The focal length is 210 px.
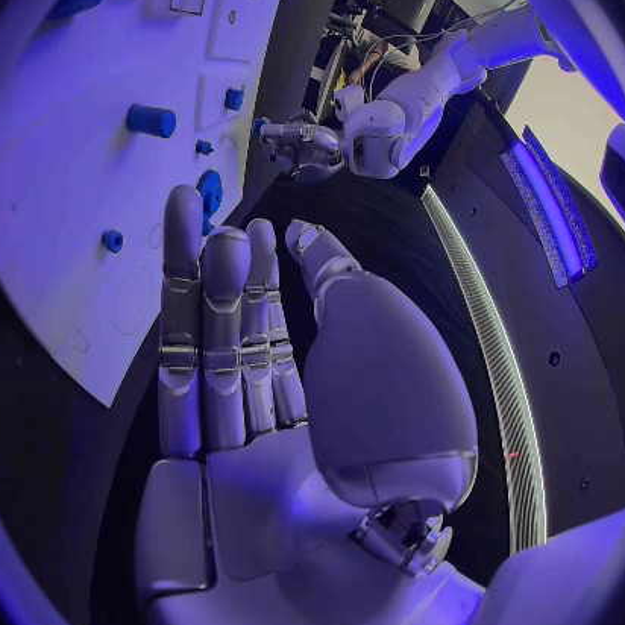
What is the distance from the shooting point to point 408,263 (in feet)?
4.641

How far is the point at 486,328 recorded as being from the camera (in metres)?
1.142

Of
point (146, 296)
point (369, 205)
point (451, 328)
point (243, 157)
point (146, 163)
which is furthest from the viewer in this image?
point (369, 205)

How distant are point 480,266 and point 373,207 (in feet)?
3.301

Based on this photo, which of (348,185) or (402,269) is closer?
(402,269)

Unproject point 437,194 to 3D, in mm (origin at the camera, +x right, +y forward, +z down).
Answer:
(1565, 2104, -1168)

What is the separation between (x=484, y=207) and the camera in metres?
1.351

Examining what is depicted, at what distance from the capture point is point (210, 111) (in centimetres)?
17.0

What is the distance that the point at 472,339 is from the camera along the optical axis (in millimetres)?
1236

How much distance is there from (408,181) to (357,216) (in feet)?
5.306

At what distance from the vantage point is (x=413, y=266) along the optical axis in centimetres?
141.4

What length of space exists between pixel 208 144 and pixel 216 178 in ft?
0.178

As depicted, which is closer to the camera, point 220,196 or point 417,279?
point 220,196

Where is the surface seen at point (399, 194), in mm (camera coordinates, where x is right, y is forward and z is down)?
(1034, 2130, -1110)

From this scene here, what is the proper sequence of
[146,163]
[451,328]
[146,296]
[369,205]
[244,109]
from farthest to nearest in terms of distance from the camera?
[369,205] → [451,328] → [244,109] → [146,296] → [146,163]

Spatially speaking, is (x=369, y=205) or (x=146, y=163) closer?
(x=146, y=163)

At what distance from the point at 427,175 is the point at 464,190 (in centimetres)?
84.6

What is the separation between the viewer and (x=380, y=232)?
1490mm

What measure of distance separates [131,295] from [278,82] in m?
0.419

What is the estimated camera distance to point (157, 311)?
0.223 meters

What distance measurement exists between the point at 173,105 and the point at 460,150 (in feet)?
9.574

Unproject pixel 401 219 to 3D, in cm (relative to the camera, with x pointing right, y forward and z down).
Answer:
(85.4, 177.3, -71.5)

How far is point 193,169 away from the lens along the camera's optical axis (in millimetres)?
200
